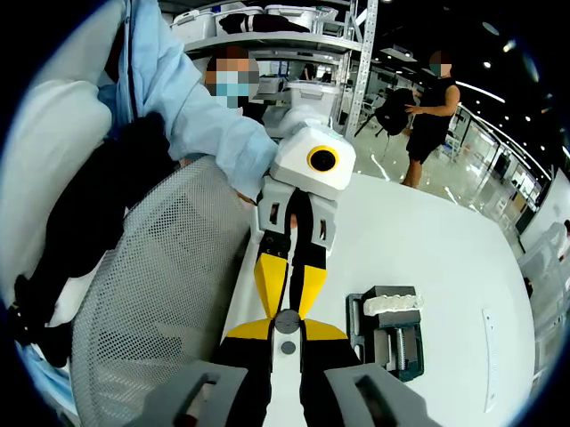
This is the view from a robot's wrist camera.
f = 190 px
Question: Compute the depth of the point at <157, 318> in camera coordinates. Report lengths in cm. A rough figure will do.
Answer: 19 cm

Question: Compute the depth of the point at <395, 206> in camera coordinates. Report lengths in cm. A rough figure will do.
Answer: 44 cm

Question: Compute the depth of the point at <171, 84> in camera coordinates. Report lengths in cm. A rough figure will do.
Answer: 16 cm

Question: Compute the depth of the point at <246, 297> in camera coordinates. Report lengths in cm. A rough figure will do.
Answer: 26 cm

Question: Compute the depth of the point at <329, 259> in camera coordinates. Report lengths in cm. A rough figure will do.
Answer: 32 cm

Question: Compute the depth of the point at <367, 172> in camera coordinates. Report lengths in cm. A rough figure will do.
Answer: 200 cm

